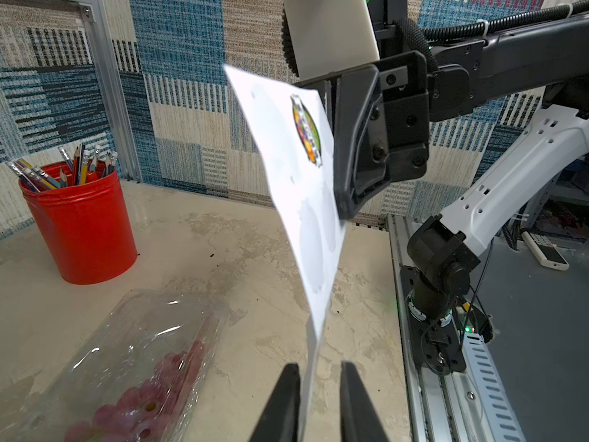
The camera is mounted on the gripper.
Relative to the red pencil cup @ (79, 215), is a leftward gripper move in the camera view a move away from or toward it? toward
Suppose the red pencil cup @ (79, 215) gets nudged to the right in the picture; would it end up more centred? yes
